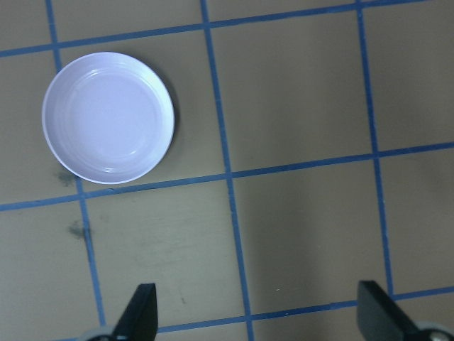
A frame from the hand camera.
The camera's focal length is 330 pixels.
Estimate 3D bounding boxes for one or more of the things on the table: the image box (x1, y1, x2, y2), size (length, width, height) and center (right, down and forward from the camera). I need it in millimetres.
1. white plate: [42, 52, 174, 184]; [193, 192, 23]; [-180, -79, 509] mm

